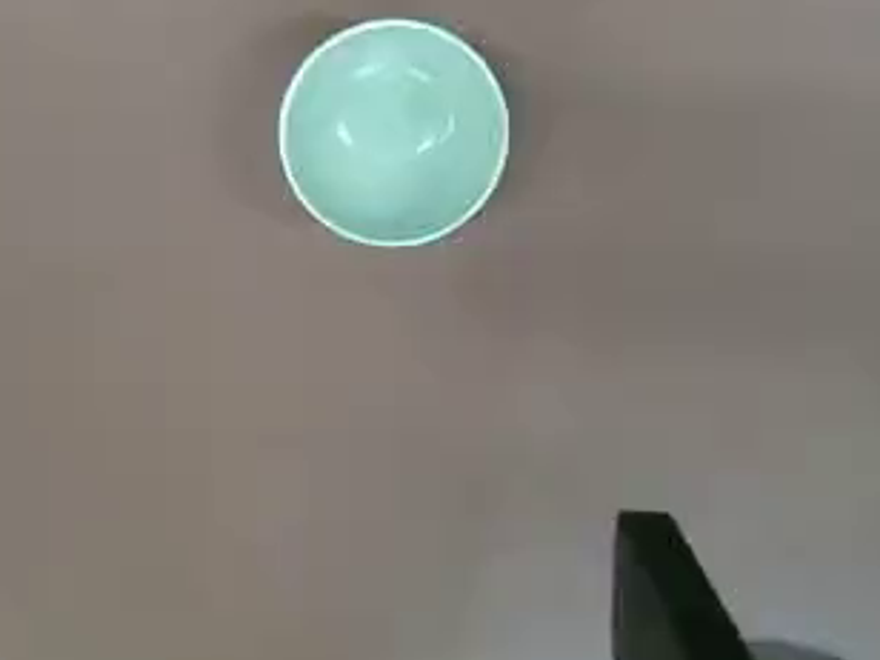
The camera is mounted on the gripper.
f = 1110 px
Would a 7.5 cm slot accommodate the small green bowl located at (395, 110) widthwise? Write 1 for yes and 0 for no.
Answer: 0
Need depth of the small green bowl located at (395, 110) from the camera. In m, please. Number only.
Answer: 0.615
